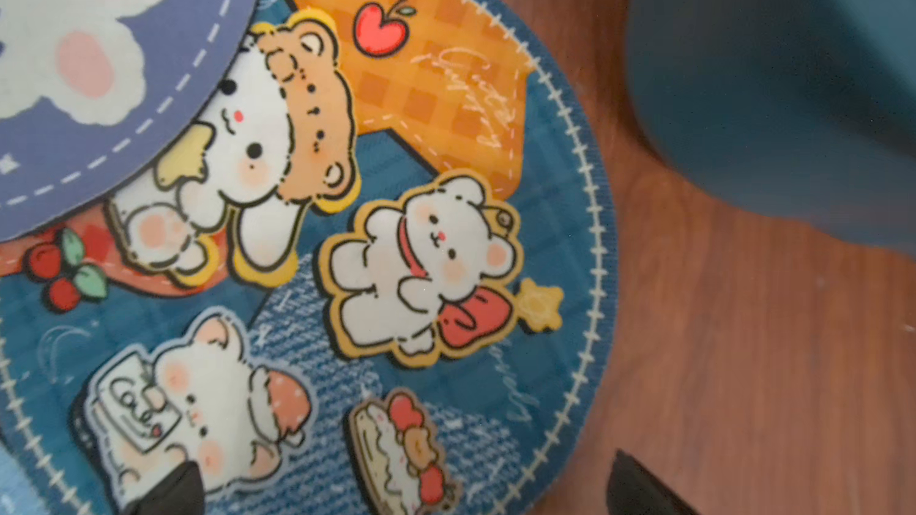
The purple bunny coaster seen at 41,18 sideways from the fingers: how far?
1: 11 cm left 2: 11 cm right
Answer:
1
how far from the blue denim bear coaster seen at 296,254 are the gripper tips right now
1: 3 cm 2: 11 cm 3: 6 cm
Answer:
3
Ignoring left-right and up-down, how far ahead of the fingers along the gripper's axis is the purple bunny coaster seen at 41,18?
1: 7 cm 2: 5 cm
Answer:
1
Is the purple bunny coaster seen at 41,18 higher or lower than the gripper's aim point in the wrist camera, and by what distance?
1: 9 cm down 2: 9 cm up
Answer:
2
